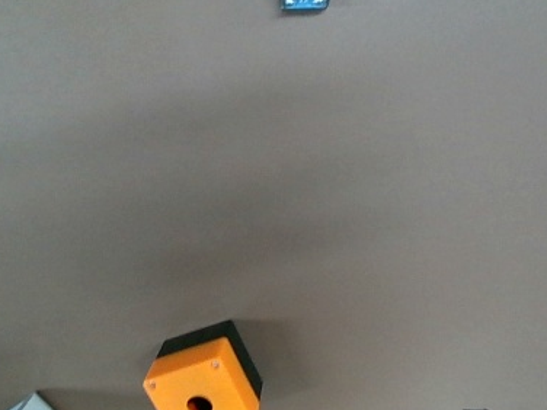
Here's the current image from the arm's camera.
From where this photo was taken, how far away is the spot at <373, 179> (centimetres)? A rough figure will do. about 46 cm
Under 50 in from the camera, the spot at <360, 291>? yep
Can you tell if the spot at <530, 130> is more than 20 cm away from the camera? yep
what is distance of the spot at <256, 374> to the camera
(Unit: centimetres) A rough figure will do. about 53 cm
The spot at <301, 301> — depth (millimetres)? about 506 mm
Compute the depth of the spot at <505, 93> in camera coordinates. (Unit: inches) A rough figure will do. about 17 in
